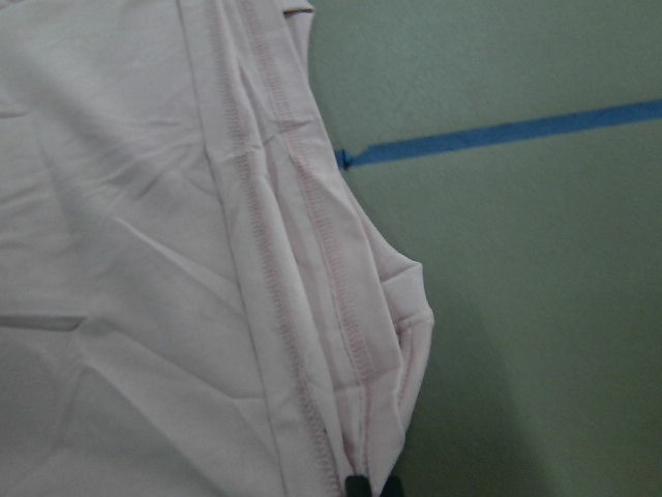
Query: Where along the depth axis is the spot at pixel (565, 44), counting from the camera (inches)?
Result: approximately 9.6 in
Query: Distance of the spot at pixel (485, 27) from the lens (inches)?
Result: approximately 9.8 in
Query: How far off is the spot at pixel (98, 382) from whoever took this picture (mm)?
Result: approximately 197 mm
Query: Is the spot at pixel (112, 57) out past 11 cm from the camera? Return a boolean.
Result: true
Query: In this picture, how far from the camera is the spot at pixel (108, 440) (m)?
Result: approximately 0.190 m
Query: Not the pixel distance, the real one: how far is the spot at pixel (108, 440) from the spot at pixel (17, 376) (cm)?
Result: approximately 4.9 cm
